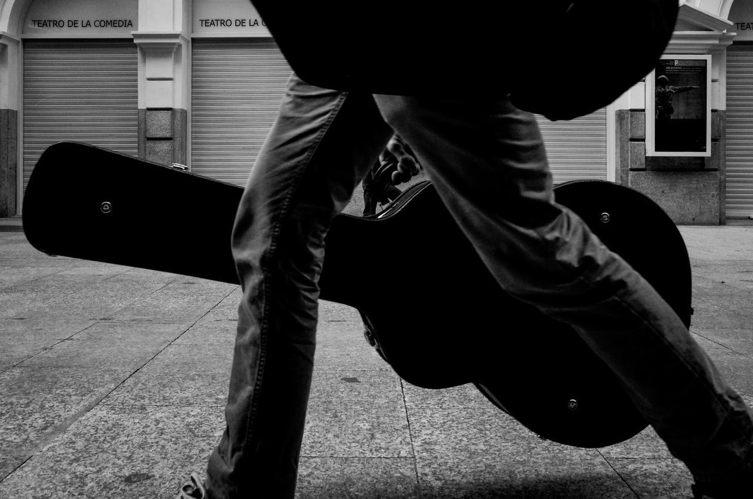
am i right that the guitar case near (380, 283) is further from camera than pixel (553, 236)
Write 1 for yes and 0 for no.
1
How far is it from pixel (553, 236) over to the guitar case near (380, 283), in feet?
1.1
Which is farther away in this picture, pixel (565, 426) or pixel (469, 75)?
pixel (565, 426)
Give me the range from the camera to pixel (509, 352). (Unit: feet)
5.2
How far are pixel (509, 352) and pixel (469, 75) from each other, in feet?
1.8
